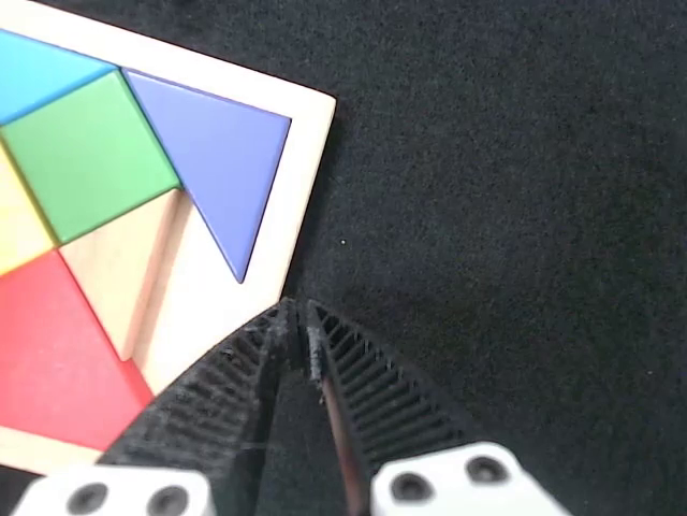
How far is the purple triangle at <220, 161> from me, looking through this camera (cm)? Roughly 13.9 centimeters from the viewpoint.
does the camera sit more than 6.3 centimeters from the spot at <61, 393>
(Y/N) Y
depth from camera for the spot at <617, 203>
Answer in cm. Roughly 15.3 centimeters from the viewpoint.
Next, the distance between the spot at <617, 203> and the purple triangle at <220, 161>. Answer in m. Approximately 0.122 meters.
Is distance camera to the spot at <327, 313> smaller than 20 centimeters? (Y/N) Y
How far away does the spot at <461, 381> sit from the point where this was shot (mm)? 147 millimeters or so.
